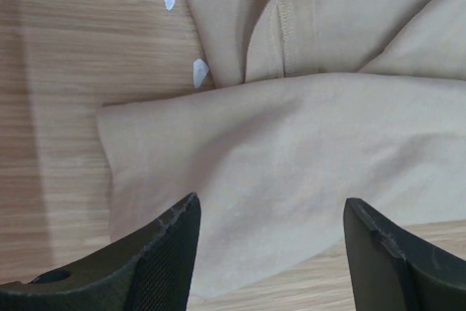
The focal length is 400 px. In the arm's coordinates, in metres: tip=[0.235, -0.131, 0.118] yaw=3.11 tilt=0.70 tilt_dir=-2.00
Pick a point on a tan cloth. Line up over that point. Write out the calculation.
Tan cloth: pixel (363, 143)
Spot straight below the gripper: (229, 153)
Error right in the image ≈ 0.093 m
Error up in the image ≈ -0.002 m
Image right, in the arm's axes = (cos(yaw), sin(yaw)) = (cos(3.11), sin(3.11)) = (-1.000, 0.032)
Image up, in the arm's axes = (-sin(yaw), cos(yaw)) = (-0.032, -1.000)
Move = error right · image right + error up · image up = 0.093 · (-1.000, 0.032) + (-0.002) · (-0.032, -1.000) = (-0.093, 0.005) m
New position = tip + move = (0.235, -0.131) + (-0.093, 0.005) = (0.142, -0.126) m
Length of the move = √((-0.093)² + 0.005²) = 0.093 m
Lined up already (within 0.02 m)? 0.093 ≥ 0.02, so no
